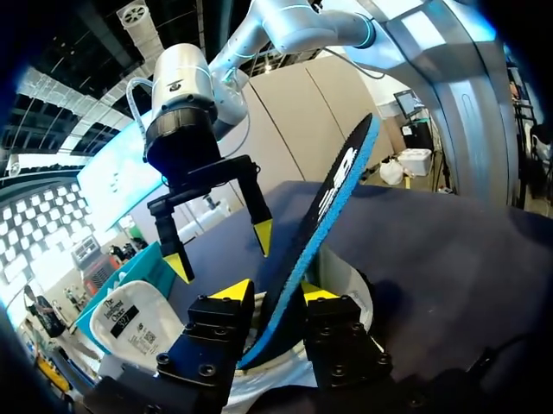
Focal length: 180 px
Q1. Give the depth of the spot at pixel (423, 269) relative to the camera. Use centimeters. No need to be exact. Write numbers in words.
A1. sixteen centimetres

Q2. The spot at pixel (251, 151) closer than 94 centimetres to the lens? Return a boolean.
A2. false

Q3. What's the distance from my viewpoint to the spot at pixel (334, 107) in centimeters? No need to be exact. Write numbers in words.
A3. two hundred six centimetres

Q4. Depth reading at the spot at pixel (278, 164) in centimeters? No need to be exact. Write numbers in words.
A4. two hundred twelve centimetres

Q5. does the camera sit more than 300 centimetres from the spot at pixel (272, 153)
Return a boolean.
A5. false

